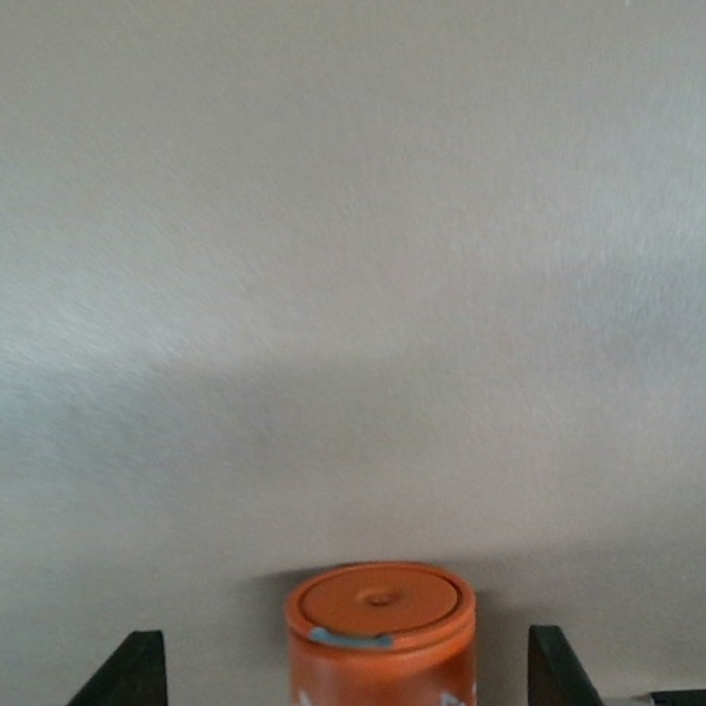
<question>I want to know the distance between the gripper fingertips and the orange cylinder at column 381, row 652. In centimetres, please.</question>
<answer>Roughly 3.8 centimetres.</answer>
